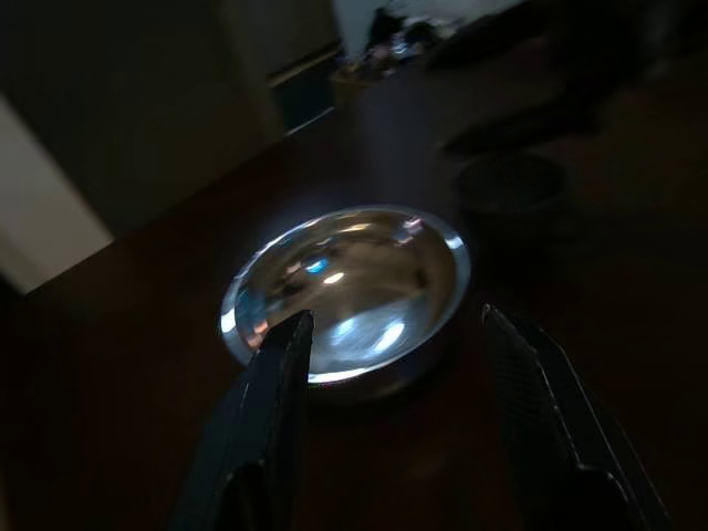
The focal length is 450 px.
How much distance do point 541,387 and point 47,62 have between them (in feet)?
3.401

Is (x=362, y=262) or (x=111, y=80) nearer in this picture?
(x=362, y=262)

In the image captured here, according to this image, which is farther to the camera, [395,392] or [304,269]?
[304,269]

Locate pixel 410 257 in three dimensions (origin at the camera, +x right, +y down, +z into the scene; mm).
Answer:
(37, -4, 322)

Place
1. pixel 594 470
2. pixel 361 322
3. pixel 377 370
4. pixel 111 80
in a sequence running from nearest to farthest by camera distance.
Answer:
pixel 594 470 < pixel 377 370 < pixel 361 322 < pixel 111 80

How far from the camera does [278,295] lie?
317 mm

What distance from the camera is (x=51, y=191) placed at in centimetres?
86.4

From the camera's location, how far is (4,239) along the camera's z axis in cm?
84.2

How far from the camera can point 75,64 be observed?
84.1 cm

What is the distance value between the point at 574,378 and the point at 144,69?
101.1 centimetres

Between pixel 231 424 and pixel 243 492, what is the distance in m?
0.011

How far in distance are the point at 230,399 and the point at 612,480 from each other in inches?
2.33

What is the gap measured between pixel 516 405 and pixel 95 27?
1026 mm

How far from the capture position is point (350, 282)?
1.086ft

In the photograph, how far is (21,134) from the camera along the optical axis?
32.50 inches

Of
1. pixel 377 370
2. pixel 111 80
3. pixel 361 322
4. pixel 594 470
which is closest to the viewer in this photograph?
pixel 594 470

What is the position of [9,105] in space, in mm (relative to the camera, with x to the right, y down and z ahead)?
(-631, -284, 811)

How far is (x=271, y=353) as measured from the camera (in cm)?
8.7

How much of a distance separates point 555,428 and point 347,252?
0.272 meters

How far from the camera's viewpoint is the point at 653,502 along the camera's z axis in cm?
6.1

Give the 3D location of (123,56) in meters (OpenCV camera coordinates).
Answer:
(-0.455, -0.397, 0.866)

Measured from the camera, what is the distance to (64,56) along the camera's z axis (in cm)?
83.2

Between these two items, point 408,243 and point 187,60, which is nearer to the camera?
point 408,243
